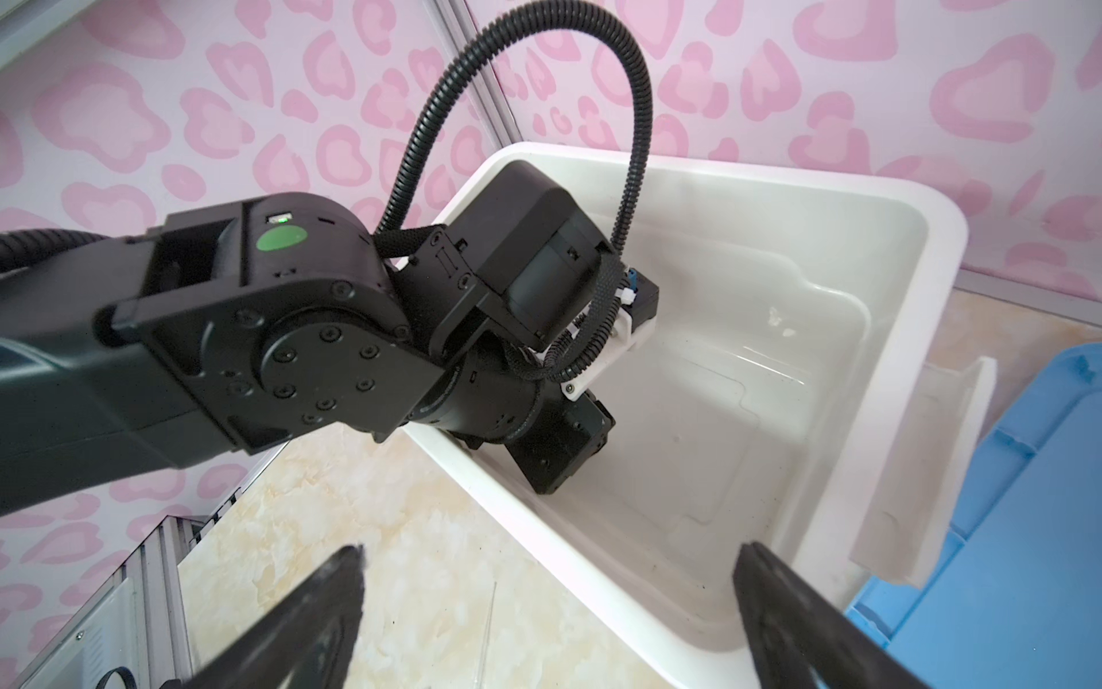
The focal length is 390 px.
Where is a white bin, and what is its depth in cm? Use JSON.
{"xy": [801, 266], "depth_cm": 24.1}
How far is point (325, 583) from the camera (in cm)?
7.9
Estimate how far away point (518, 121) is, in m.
0.62
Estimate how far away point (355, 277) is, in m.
0.12
